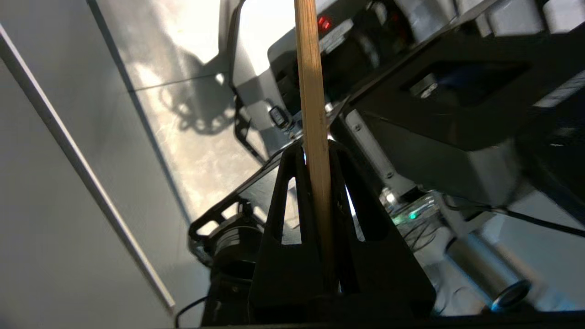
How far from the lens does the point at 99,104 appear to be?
528mm

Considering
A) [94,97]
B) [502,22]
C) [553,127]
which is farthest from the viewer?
[94,97]

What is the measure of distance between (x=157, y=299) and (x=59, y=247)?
275 millimetres

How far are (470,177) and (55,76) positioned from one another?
522 millimetres

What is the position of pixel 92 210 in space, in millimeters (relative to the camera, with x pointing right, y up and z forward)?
(-281, -60, 425)

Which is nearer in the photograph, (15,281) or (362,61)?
(15,281)

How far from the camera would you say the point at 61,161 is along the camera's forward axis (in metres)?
0.383

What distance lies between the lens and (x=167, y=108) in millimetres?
854

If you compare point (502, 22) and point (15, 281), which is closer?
point (15, 281)

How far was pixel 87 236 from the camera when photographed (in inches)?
15.68

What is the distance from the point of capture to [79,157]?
42.5cm

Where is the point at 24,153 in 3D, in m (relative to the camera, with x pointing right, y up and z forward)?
(-0.289, 0.016, 0.325)

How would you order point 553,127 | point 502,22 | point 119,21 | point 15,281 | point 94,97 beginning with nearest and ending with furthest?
point 553,127 → point 15,281 → point 502,22 → point 94,97 → point 119,21

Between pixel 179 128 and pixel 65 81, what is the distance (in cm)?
45.8

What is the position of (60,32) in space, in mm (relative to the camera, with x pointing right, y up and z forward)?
(-355, 213, 462)

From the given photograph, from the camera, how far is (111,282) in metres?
0.425

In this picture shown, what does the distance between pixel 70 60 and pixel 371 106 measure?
469mm

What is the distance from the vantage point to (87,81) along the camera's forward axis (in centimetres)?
50.6

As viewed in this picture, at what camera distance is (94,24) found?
0.611 m

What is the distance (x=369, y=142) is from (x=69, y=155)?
0.415 meters

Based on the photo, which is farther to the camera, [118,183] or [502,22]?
[118,183]

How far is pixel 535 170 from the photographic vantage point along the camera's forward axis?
184 millimetres

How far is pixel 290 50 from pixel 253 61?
8.0cm
